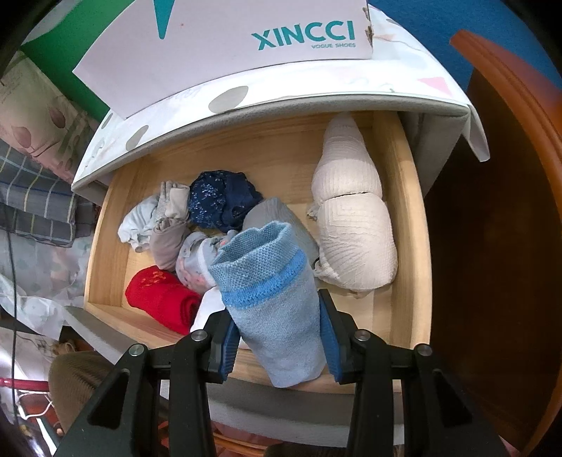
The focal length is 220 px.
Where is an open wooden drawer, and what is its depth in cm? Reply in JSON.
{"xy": [404, 197], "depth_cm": 13.8}
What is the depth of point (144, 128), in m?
0.154
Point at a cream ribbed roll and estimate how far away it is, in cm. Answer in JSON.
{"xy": [355, 225], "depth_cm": 14.5}
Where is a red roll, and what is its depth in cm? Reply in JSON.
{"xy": [162, 299], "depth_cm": 18.7}
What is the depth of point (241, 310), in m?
0.082
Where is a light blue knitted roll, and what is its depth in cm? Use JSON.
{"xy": [274, 299], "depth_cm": 8.2}
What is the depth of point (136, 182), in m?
0.311
